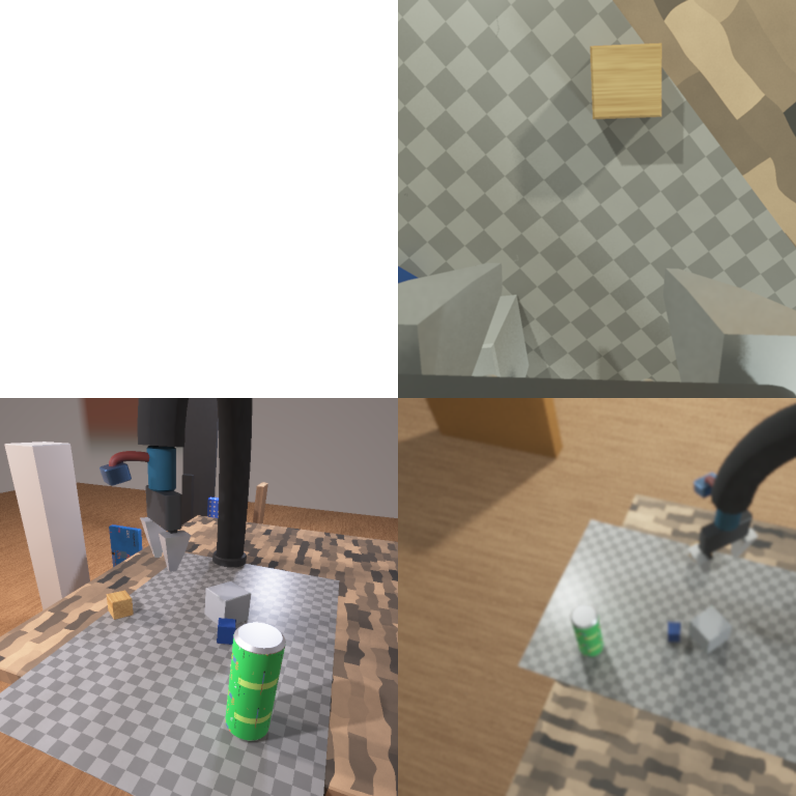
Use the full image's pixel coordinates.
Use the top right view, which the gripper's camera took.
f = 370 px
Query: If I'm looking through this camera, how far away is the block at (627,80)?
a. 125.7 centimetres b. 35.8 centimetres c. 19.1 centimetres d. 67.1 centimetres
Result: c
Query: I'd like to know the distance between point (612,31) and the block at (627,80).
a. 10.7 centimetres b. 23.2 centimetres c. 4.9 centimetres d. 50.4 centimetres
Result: c
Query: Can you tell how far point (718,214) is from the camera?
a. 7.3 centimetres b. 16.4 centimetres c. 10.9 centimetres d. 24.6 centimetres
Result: d
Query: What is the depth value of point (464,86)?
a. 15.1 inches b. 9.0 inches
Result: b
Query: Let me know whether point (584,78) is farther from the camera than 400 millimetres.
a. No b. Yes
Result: a
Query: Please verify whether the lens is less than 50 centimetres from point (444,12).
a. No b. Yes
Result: b
